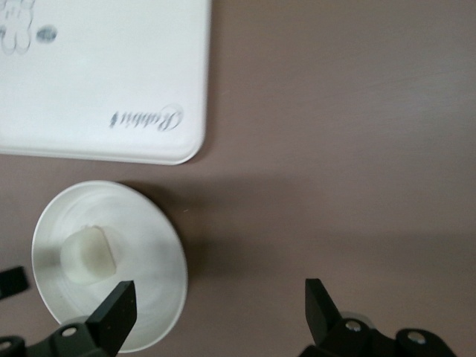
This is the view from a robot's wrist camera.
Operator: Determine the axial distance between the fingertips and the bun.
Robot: Still 5.9 inches.
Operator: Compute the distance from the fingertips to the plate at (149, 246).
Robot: About 6.8 inches.
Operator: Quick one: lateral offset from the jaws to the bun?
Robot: 6.1 inches left to line up with the bun.
